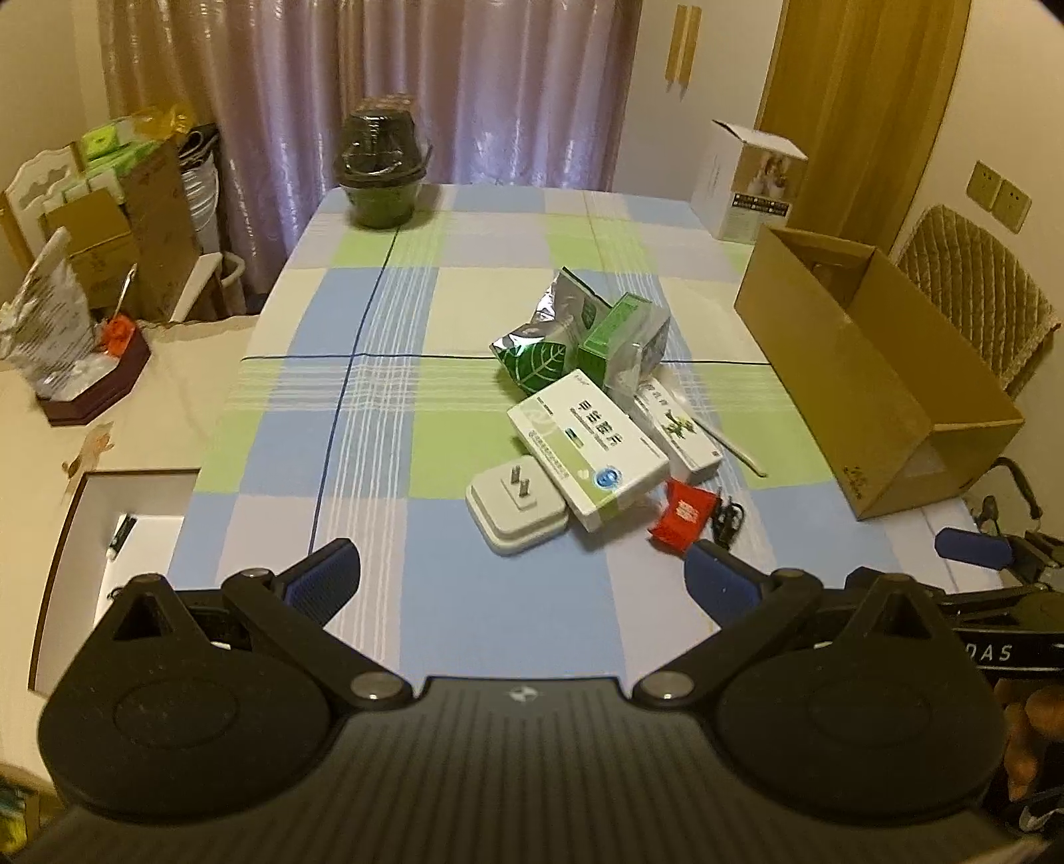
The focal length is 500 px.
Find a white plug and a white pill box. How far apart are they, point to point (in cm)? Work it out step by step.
White plug: at (515, 505), depth ~ 34.0 cm
White pill box: at (600, 460), depth ~ 33.7 cm
Gap in the image plane ~ 6.5 cm
Depth gap = 34.0 - 33.7 = 0.3 cm
Straight-line distance = sqrt(gap in the image plane**2 + depth gap**2) = sqrt(6.5**2 + 0.3**2) = 6.5 cm
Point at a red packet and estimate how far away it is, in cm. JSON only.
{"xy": [689, 511], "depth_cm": 36.0}
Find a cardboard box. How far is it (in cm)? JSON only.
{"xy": [906, 415], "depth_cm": 31.8}
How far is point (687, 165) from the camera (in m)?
0.991
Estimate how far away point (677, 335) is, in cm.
54.0
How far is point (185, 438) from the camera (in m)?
0.690
